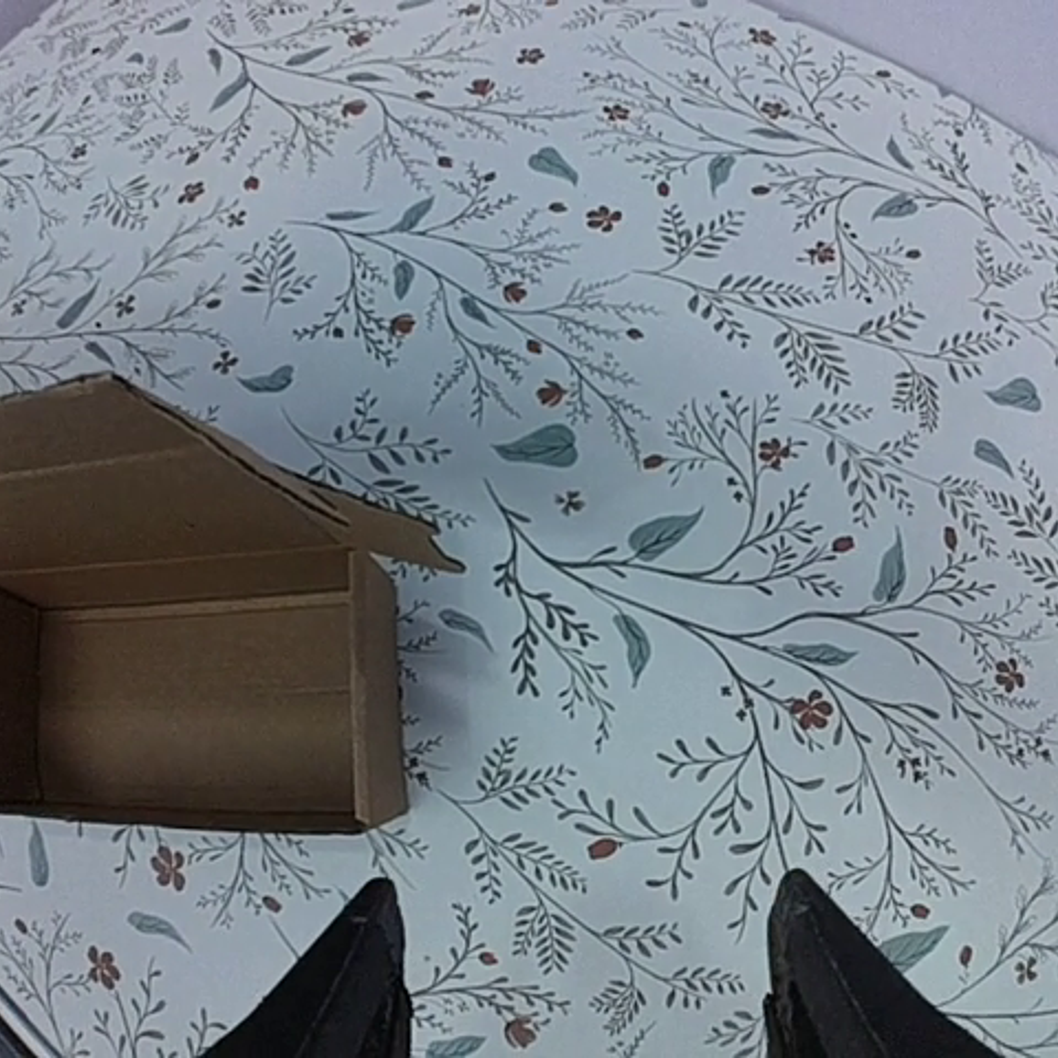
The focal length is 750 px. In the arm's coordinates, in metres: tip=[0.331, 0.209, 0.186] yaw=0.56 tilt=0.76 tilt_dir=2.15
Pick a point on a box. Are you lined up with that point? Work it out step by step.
Box: pixel (179, 629)
Spot straight below the gripper: (593, 824)
Gap right in the image ~ -0.169 m
Gap up in the image ~ 0.072 m
Image right, in the arm's axes = (cos(yaw), sin(yaw)) = (cos(0.56), sin(0.56)) = (0.847, 0.531)
Image up, in the arm's axes = (-sin(yaw), cos(yaw)) = (-0.531, 0.847)
Move = gap right * image right + gap up * image up = -0.169 * (0.847, 0.531) + 0.072 * (-0.531, 0.847) = (-0.181, -0.029) m
Goal = tip + move = (0.331, 0.209) + (-0.181, -0.029) = (0.150, 0.180) m
Length of the move = sqrt((-0.181)**2 + (-0.029)**2) = 0.183 m
Lined up (within 0.02 m)? 0.183 >= 0.02, so no
